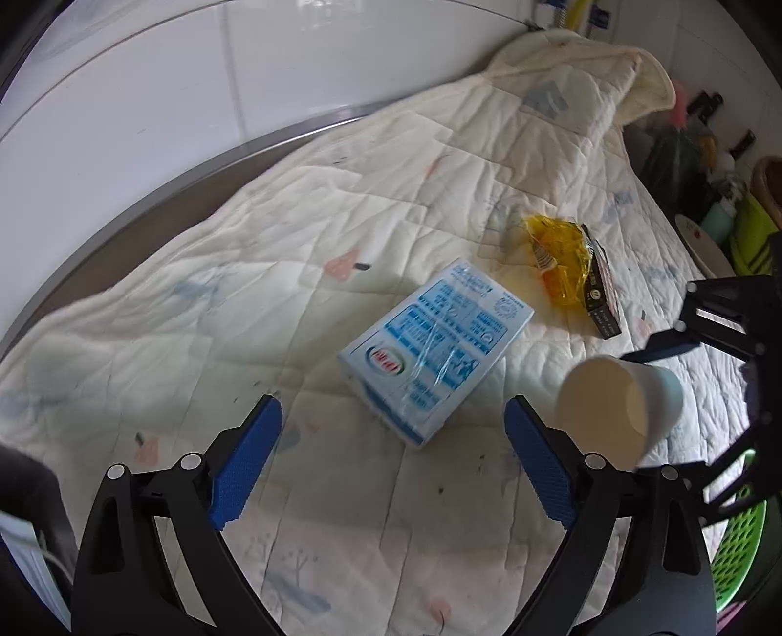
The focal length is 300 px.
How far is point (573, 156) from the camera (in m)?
0.219
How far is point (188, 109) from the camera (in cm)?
11.6
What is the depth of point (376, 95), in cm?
19.8
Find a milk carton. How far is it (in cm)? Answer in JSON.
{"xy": [438, 348], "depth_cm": 16.0}
